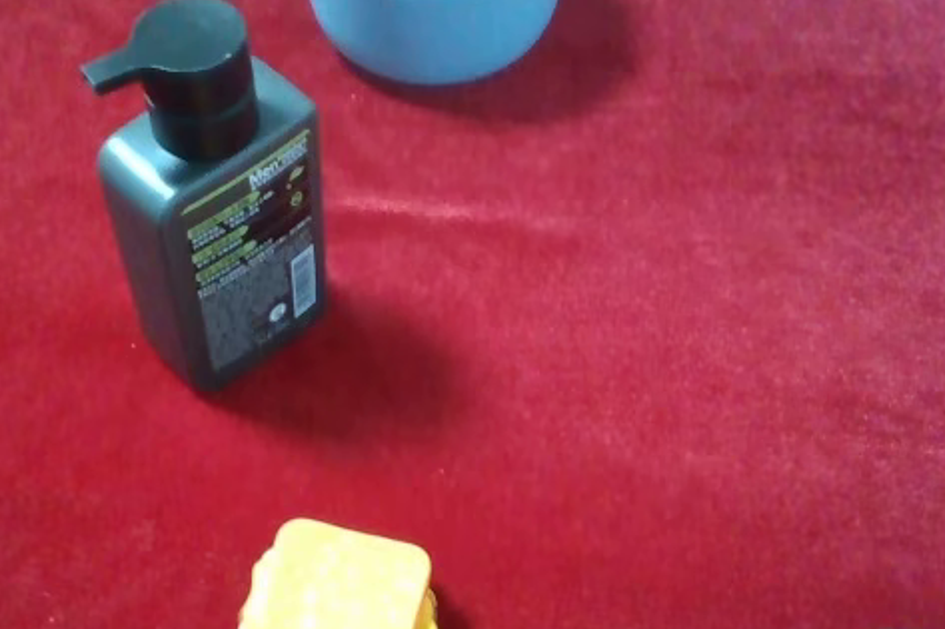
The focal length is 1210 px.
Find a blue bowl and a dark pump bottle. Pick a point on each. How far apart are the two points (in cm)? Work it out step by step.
Blue bowl: at (440, 4), depth ≈ 45.4 cm
Dark pump bottle: at (208, 224), depth ≈ 35.2 cm
Offset in the image plane ≈ 12.3 cm
Depth offset = 45.4 - 35.2 = 10.2 cm
Straight-line distance = √(offset in the image plane² + depth offset²) = √(12.3² + 10.2²) = 16.0 cm
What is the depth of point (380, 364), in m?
0.423
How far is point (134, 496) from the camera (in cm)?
39.4
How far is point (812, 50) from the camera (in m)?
0.512
